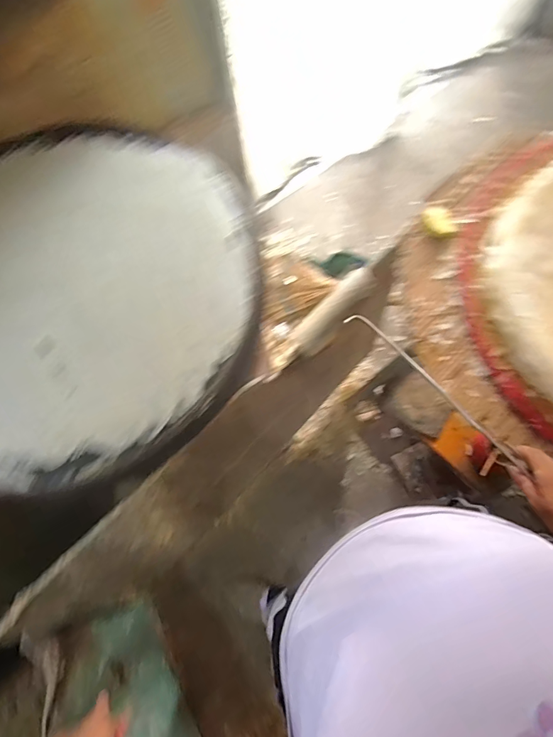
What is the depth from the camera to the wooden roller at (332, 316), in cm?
77.4
